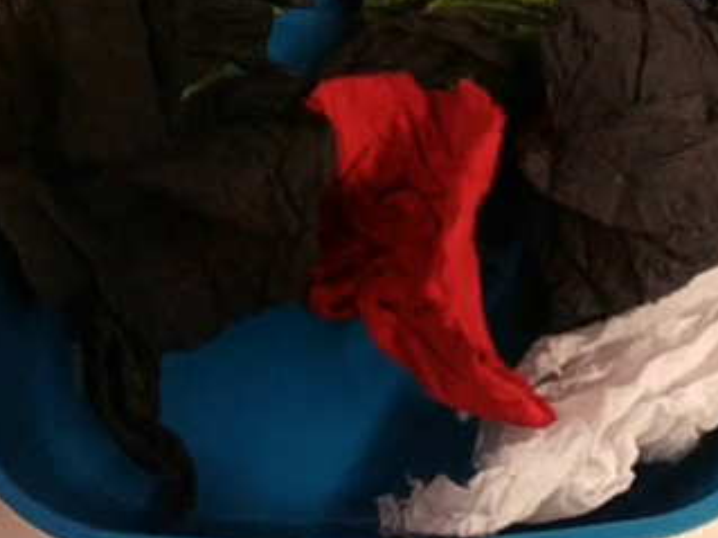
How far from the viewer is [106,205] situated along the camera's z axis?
96 millimetres

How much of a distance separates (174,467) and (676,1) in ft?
0.30

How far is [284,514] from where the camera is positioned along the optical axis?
11.0cm

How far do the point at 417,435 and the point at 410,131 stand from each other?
0.146 ft

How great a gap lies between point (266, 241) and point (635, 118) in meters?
0.04

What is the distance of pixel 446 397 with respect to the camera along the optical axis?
9.3 centimetres

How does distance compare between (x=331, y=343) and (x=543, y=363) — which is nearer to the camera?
(x=543, y=363)

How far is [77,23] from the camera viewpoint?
8.2 centimetres

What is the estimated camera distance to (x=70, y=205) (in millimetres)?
95

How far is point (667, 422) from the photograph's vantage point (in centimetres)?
8.7

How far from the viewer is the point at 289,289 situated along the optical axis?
0.10m

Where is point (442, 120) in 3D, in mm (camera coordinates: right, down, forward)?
(10, -18, 96)

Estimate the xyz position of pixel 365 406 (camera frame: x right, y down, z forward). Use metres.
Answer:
(0.001, 0.020, 0.117)

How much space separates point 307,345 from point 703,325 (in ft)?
0.19

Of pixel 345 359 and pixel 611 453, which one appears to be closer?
pixel 611 453

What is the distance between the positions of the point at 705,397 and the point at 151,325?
0.226 ft

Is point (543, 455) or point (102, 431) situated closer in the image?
point (543, 455)

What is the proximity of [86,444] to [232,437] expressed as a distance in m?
0.02

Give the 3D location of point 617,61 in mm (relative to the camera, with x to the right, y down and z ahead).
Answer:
(30, -24, 86)

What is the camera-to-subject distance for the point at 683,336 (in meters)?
0.09

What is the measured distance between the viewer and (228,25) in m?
0.10
